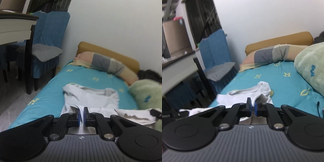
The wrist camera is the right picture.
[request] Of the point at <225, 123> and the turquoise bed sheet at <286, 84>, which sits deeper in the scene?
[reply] turquoise bed sheet at <286, 84>
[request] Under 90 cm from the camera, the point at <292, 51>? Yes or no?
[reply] Yes.
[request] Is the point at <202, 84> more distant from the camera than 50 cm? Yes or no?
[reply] Yes.
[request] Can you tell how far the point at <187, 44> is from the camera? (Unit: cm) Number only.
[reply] 162.1
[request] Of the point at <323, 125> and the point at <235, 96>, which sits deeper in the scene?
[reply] point at <235, 96>
